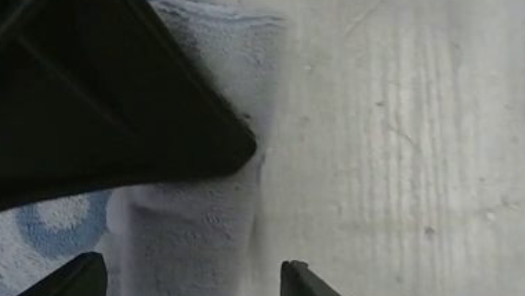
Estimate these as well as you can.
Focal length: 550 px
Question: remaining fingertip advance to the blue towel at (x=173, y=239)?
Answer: 0.011 meters

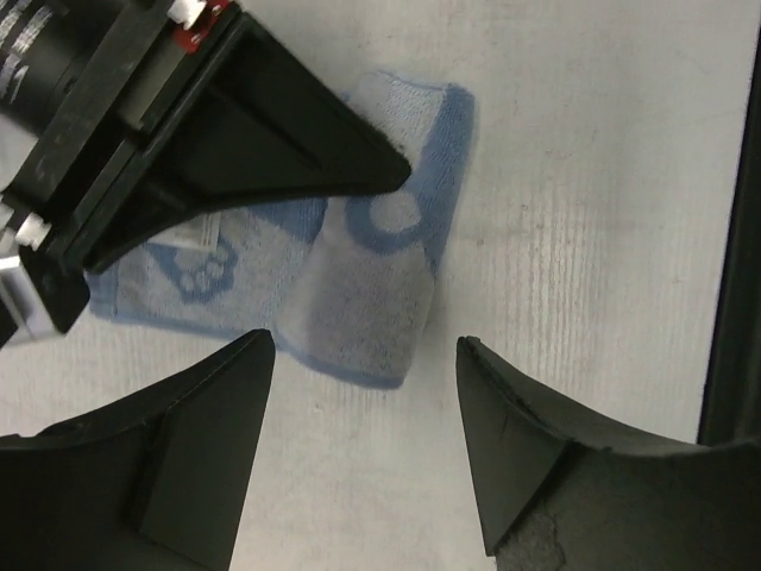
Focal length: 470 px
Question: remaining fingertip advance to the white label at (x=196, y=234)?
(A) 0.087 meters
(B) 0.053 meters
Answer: (A)

